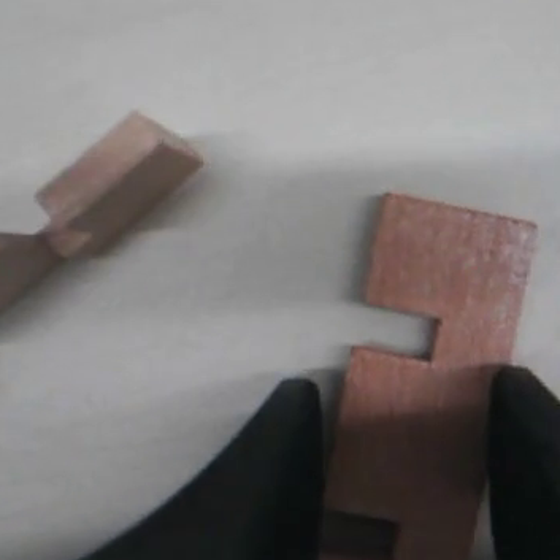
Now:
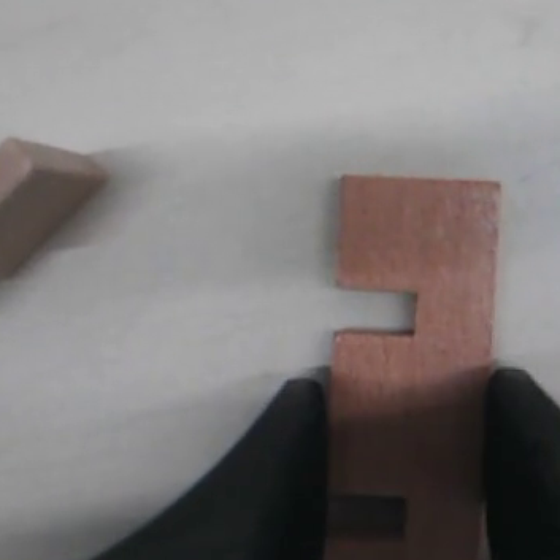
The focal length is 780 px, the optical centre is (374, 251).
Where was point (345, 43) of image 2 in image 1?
[443, 44]
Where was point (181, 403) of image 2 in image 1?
[262, 391]
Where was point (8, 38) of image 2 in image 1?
[112, 19]
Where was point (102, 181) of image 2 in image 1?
[197, 166]
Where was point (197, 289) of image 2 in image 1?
[284, 278]
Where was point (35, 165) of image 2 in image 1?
[159, 140]
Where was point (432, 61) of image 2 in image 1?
[527, 66]
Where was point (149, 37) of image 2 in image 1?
[252, 27]
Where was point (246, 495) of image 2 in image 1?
on the gripper
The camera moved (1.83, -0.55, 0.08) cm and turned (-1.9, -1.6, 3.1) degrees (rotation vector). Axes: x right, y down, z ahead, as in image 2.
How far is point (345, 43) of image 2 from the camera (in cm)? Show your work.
Same point in image 1: (443, 44)
Lens distortion: small
With the camera's turn undone = (443, 44) rotated by (1.9, 1.6, -3.1) degrees = (454, 11)
Parallax in x = 454 - 345 = 109 px
Pixels from centre = 454 - 374 = 80 px
Depth = (focal length * move right - pixels from centre * move ahead) / parallax = (780 * 1.83 - 80 * 0.08) / 109 = (1427.4 - 6.4) / 109 = 1421 / 109 = 13.0 cm
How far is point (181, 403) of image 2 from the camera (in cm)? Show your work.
Same point in image 1: (262, 391)
Lens distortion: small
With the camera's turn undone = (262, 391) rotated by (1.9, 1.6, -3.1) degrees = (292, 369)
Parallax in x = 292 - 181 = 111 px
Pixels from centre = 292 - 374 = -82 px
Depth = (focal length * move right - pixels from centre * move ahead) / parallax = (780 * 1.83 - (-82) * 0.08) / 111 = (1427.4 - (-6.56)) / 111 = 1433.96 / 111 = 12.9 cm
